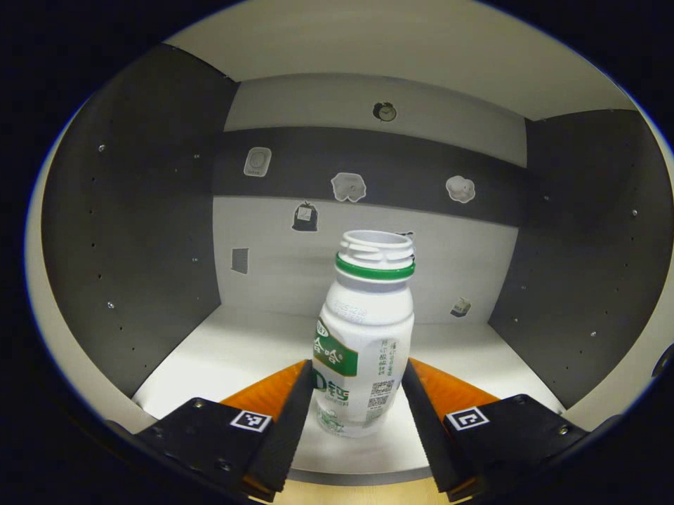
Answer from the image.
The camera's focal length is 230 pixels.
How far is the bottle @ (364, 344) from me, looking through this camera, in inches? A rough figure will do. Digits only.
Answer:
3
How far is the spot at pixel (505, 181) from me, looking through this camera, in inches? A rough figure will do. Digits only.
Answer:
10
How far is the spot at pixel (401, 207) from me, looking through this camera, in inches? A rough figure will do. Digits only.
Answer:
11
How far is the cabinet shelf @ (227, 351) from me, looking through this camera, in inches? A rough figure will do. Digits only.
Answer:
10
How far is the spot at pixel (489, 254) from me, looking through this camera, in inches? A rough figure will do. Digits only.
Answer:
12
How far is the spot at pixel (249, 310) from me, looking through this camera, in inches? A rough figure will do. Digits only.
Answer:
14
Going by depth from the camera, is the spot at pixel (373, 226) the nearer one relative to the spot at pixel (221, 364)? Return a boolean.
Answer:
False
